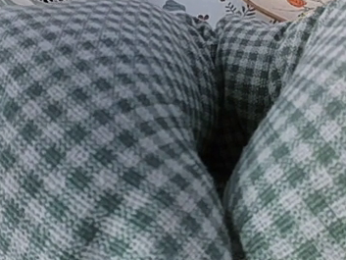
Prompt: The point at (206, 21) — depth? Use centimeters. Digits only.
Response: 34.4

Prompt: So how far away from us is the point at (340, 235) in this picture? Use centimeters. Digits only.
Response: 5.9

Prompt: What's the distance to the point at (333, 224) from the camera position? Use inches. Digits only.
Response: 2.4

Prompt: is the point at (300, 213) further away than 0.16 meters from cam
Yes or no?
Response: no

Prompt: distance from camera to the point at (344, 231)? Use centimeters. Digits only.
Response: 5.8

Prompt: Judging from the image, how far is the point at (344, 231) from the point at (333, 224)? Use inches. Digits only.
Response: 0.1

